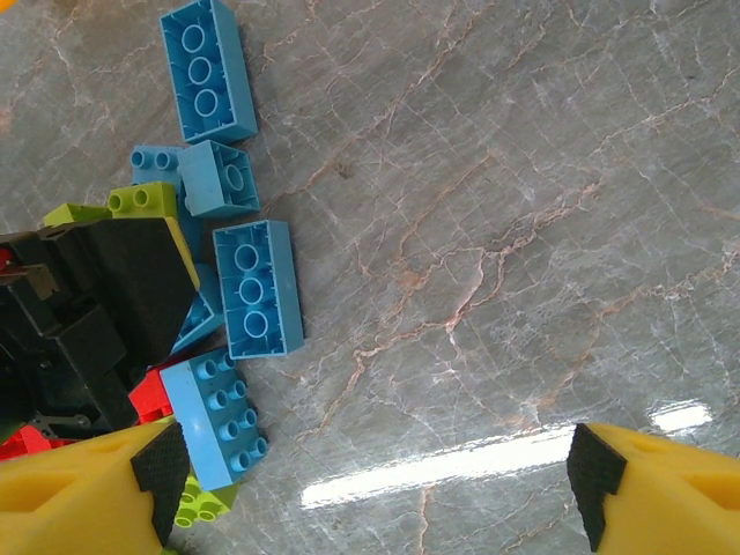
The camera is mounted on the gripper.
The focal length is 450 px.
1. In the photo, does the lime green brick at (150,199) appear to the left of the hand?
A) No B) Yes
B) Yes
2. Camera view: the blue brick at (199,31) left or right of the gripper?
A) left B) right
A) left
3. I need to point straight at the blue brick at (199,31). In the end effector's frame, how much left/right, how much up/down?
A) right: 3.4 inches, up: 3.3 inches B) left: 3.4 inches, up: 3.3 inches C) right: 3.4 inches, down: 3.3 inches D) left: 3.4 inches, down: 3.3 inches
B) left: 3.4 inches, up: 3.3 inches
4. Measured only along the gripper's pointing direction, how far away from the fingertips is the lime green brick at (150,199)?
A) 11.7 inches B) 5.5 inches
B) 5.5 inches
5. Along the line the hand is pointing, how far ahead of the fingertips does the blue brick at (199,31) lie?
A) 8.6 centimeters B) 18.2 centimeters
B) 18.2 centimeters
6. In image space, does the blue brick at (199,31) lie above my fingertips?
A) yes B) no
A) yes
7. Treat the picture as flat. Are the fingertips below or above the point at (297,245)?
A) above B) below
B) below
